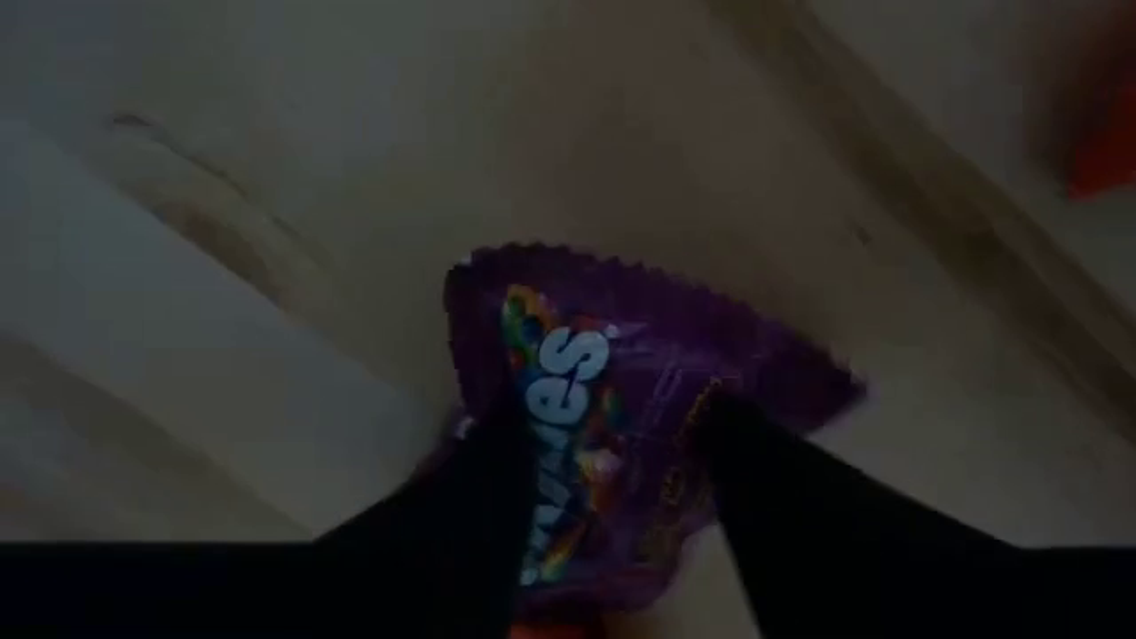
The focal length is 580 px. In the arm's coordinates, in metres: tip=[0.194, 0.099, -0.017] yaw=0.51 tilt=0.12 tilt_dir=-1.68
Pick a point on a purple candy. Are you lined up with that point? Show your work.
Purple candy: pixel (613, 400)
Spot straight below the gripper: (628, 421)
Offset right in the image: about -0.003 m
Offset up in the image: about 0.012 m
Image right, in the arm's axes = (cos(yaw), sin(yaw)) = (cos(0.51), sin(0.51)) = (0.873, 0.488)
Image up, in the arm's axes = (-sin(yaw), cos(yaw)) = (-0.488, 0.873)
Move = offset right * image right + offset up * image up = -0.003 * (0.873, 0.488) + 0.012 * (-0.488, 0.873) = (-0.008, 0.009) m
Goal = tip + move = (0.194, 0.099) + (-0.008, 0.009) = (0.186, 0.108) m
Distance to move = sqrt((-0.008)^2 + 0.009^2) = 0.012 m
Lined up (within 0.02 m)? 0.012 < 0.02, so yes
